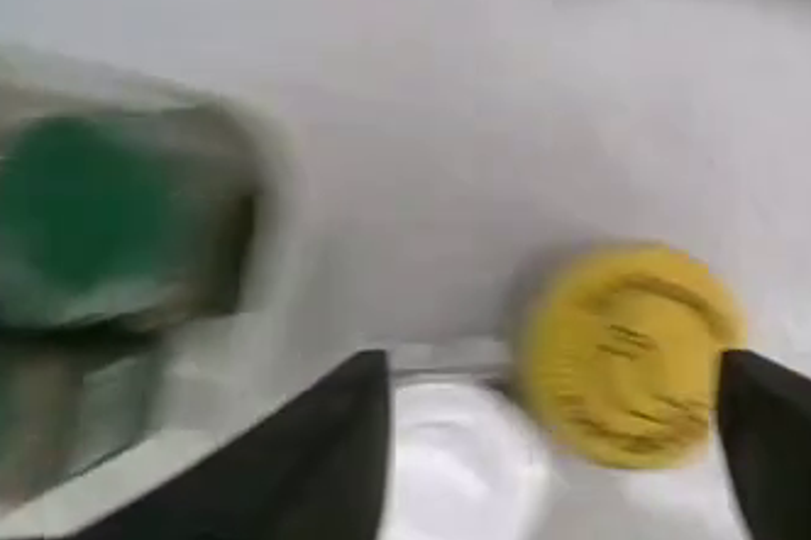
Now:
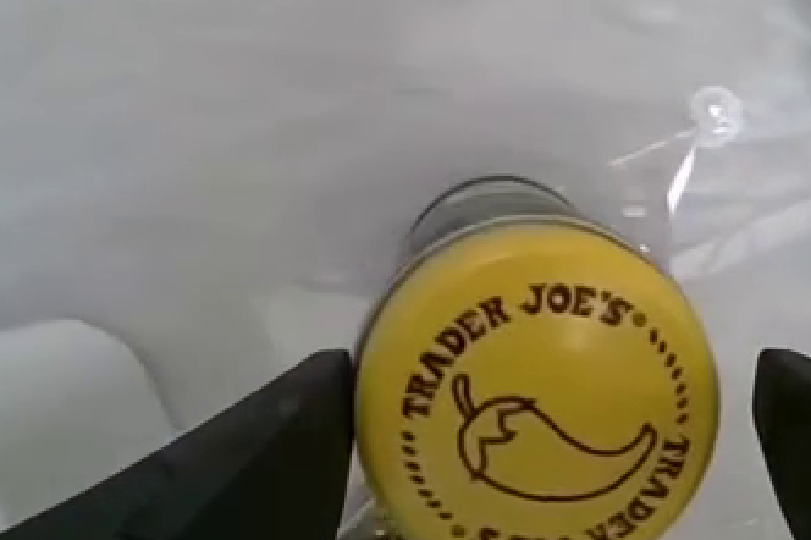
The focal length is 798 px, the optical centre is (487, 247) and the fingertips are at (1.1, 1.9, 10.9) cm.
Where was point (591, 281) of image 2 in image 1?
[697, 290]
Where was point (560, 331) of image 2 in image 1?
[672, 308]
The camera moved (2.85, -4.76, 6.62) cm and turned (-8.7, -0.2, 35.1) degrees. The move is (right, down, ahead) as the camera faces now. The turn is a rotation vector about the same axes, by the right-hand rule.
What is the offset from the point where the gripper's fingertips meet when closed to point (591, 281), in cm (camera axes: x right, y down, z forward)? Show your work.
Same point in image 1: (697, 290)
Lens distortion: small
Corrected for the turn = (697, 290) rotated by (8.7, 0.2, -35.1) degrees = (653, 44)
Disparity in y = 44 - 281 = -237 px
Pixels from centre = 44 - 247 = -203 px
Depth = (focal length * move down - pixels from centre * move ahead) / disparity = (798 * (-4.76) - (-203) * 6.62) / (-237) = (-3798.48 - (-1343.86)) / (-237) = -2454.62 / (-237) = 10.4 cm
Right of the camera = (x - centre x) * depth / focal length = (591 - 487) * 10.4 / 798 = 1.4 cm
Down from the camera = (y - centre y) * depth / focal length = (281 - 247) * 10.4 / 798 = 0.4 cm
From the fingertips = (right, down, depth) - fingertips = (1.4, 0.4, 10.4) - (1.1, 1.9, 10.9) = (0.3, -1.5, -0.5) cm
Between the fingers? maybe
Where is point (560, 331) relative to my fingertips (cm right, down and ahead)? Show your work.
Same point in image 1: (672, 308)
Lens distortion: small
Corrected for the turn = (672, 308) rotated by (8.7, 0.2, -35.1) degrees = (642, 74)
Disparity in y = 74 - 331 = -257 px
Pixels from centre = 74 - 247 = -173 px
Depth = (focal length * move down - pixels from centre * move ahead) / disparity = (798 * (-4.76) - (-173) * 6.62) / (-257) = (-3798.48 - (-1145.26)) / (-257) = -2653.22 / (-257) = 10.3 cm
Right of the camera = (x - centre x) * depth / focal length = (560 - 487) * 10.3 / 798 = 0.9 cm
Down from the camera = (y - centre y) * depth / focal length = (331 - 247) * 10.3 / 798 = 1.1 cm
From the fingertips = (right, down, depth) - fingertips = (0.9, 1.1, 10.3) - (1.1, 1.9, 10.9) = (-0.2, -0.8, -0.6) cm
Between the fingers? yes
